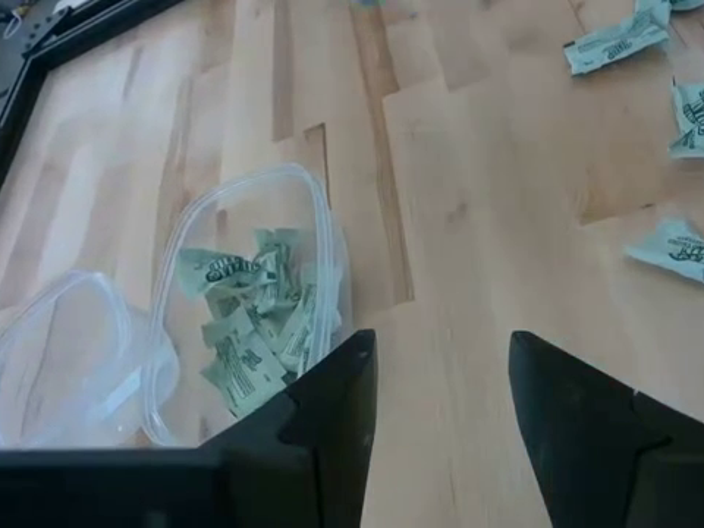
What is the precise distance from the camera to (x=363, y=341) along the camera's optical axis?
10.1cm

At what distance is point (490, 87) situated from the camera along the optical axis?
0.929 feet

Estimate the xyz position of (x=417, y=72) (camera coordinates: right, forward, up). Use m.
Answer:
(0.045, 0.319, 0.129)

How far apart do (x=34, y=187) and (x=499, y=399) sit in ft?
1.551

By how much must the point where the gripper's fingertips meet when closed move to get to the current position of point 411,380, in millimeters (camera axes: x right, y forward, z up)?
(7, 113, -35)

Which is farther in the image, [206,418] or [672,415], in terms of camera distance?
[206,418]

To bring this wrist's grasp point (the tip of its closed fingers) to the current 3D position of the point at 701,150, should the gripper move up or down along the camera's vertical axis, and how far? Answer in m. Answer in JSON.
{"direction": "up", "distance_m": 0.071}

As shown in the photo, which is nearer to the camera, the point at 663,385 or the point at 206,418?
the point at 663,385

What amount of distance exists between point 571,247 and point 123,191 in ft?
1.148

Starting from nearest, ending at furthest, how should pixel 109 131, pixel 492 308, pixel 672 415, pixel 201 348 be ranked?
1. pixel 672 415
2. pixel 492 308
3. pixel 201 348
4. pixel 109 131

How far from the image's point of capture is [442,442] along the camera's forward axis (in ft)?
0.662

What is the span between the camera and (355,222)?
0.924ft

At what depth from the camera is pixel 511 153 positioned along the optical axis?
0.254 m

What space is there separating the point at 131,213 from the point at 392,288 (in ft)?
0.794

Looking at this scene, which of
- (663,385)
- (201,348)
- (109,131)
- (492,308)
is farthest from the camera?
(109,131)

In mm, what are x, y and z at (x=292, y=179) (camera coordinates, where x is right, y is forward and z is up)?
(-39, 324, 56)

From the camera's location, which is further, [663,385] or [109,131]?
[109,131]

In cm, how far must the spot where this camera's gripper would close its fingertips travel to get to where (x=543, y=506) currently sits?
11.1

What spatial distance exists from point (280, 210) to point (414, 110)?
0.107 m

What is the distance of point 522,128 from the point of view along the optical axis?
258 millimetres

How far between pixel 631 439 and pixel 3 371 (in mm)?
421

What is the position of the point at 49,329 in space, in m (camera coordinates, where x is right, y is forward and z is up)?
(-0.217, 0.365, -0.047)

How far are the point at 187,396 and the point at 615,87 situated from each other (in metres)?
0.292

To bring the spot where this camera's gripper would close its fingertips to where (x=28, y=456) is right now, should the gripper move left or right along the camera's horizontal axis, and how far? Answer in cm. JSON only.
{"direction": "left", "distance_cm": 4.6}

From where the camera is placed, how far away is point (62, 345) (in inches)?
13.73

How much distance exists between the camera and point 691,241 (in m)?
0.186

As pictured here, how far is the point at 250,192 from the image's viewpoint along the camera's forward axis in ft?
1.105
